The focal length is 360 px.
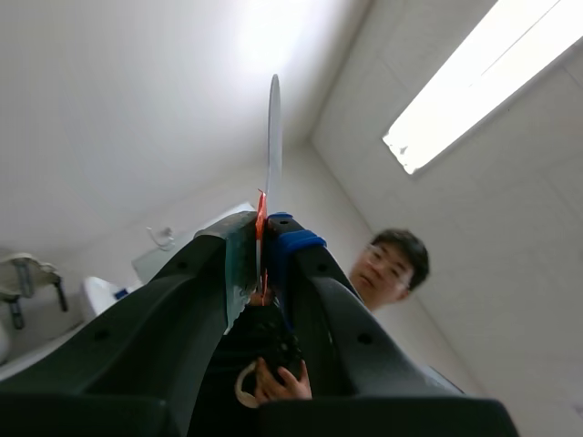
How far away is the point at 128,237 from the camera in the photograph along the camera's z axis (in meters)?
2.21

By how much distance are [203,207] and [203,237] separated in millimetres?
2304

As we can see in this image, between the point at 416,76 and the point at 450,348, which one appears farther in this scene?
the point at 450,348

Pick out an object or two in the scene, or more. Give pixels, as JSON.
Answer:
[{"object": "person", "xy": [392, 264]}, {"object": "thin pale strip", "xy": [274, 137]}]

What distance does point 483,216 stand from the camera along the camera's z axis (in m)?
1.69

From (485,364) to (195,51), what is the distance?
243.8cm

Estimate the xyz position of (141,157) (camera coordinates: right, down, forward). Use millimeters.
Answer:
(-721, -272, 1644)

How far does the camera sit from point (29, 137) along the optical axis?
3.889ft

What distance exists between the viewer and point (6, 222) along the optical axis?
1.52 meters

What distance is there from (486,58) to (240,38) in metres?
0.90

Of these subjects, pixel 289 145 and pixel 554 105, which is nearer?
pixel 554 105

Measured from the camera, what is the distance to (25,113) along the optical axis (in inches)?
43.06

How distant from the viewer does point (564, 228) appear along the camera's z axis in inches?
55.32

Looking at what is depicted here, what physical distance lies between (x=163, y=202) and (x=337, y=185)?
1.17m

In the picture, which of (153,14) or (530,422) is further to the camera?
(530,422)

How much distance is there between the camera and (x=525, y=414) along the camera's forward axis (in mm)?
2239

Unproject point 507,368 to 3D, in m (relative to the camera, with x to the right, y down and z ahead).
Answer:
(1.277, 0.921, 2.133)

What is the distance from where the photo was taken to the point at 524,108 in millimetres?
1283
